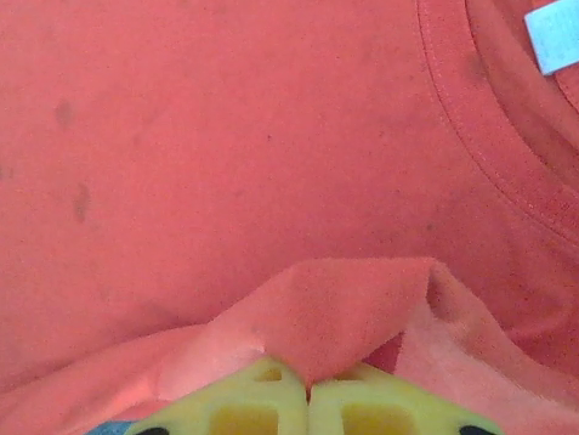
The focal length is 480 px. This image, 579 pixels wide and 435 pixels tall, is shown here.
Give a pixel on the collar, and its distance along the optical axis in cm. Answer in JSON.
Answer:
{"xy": [500, 151], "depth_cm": 19.5}

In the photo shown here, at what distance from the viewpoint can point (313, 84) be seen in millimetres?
230

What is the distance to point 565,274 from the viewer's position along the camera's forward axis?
0.617ft

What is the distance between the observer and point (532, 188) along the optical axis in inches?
7.51

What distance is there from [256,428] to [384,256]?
0.514 feet

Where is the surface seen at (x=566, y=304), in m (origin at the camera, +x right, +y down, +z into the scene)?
(0.113, 0.035, 0.189)

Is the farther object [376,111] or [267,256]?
[267,256]

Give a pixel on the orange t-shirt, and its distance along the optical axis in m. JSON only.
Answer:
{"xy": [221, 90], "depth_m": 0.255}

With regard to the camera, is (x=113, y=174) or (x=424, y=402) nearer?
(x=424, y=402)

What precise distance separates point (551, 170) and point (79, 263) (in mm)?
277

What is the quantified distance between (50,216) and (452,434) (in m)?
0.32

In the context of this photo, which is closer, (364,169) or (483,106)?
(483,106)

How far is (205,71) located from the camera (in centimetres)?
25.8

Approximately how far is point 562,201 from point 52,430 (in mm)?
306

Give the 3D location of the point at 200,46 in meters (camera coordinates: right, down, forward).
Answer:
(-0.048, -0.094, 0.258)

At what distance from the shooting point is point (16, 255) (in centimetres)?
34.1

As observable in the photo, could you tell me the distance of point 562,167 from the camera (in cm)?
18.5

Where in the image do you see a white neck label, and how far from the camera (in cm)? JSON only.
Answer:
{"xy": [557, 32], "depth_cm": 17.6}

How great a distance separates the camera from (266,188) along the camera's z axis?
0.25 m

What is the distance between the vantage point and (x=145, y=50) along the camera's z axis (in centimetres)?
27.6
